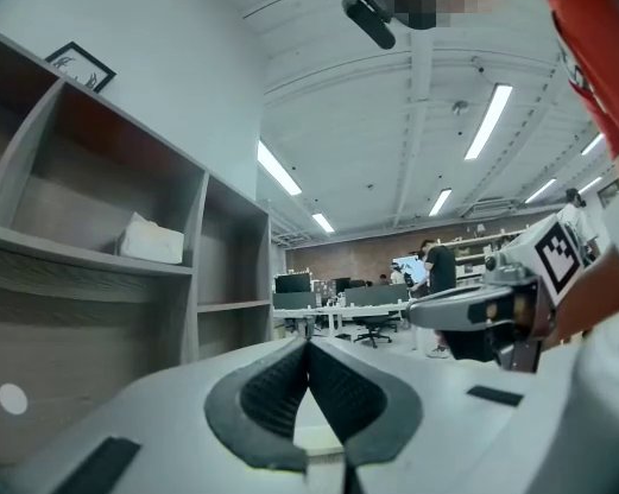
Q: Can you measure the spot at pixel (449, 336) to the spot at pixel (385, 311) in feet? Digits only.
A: 7.1
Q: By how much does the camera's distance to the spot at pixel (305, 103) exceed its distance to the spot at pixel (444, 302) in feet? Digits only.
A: 5.0
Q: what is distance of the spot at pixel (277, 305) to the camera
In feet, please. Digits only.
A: 8.5
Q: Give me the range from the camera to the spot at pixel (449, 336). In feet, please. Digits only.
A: 0.5
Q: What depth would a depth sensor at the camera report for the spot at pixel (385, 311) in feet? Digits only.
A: 6.7
